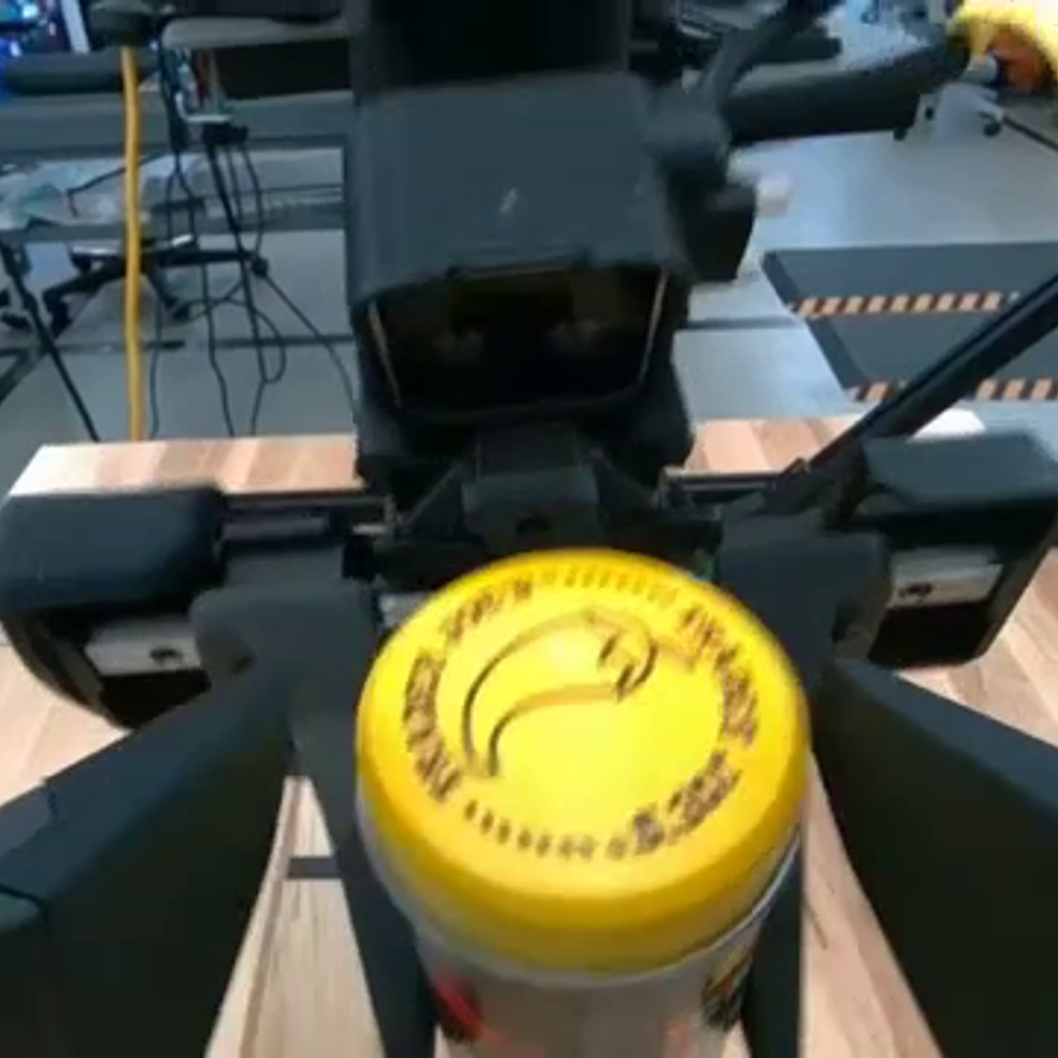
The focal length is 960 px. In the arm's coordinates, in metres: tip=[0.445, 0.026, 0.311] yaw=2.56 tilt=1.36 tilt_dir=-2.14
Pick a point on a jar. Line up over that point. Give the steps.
Jar: at (583, 736)
Where the gripper would land: (565, 704)
Offset right in the picture ≈ 0.001 m
Offset up in the picture ≈ -0.010 m
Picture right, in the arm's axes = (cos(yaw), sin(yaw)) = (cos(2.56), sin(2.56)) = (-0.836, 0.549)
Picture up, in the arm's axes = (-sin(yaw), cos(yaw)) = (-0.549, -0.836)
Move = offset right × picture right + offset up × picture up = 0.001 × (-0.836, 0.549) + (-0.010) × (-0.549, -0.836) = (0.005, 0.009) m
New position = tip + move = (0.445, 0.026) + (0.005, 0.009) = (0.450, 0.035) m
Distance to move = √(0.005² + 0.009²) = 0.010 m
Already lined up (within 0.02 m)? 0.010 < 0.02, so yes
